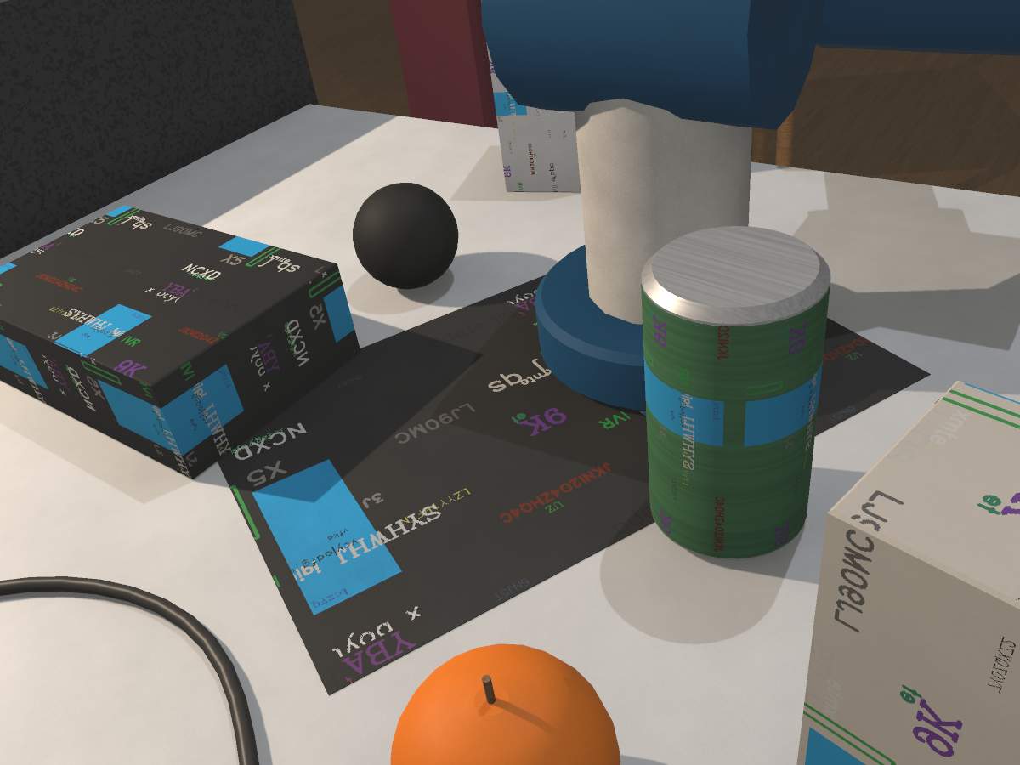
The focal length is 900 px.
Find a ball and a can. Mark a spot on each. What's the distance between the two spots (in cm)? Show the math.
Ball: at (405, 235), depth ~ 53.8 cm
Can: at (733, 387), depth ~ 31.2 cm
Offset across the image ~ 16.6 cm
Depth offset = 53.8 - 31.2 = 22.6 cm
Total distance = sqrt(offset across the image**2 + depth offset**2) = sqrt(16.6**2 + 22.6**2) = 28.0 cm
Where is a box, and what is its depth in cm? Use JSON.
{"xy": [170, 332], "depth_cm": 45.4}
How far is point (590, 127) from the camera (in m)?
0.409
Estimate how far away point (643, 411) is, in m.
0.453
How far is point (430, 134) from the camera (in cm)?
80.5
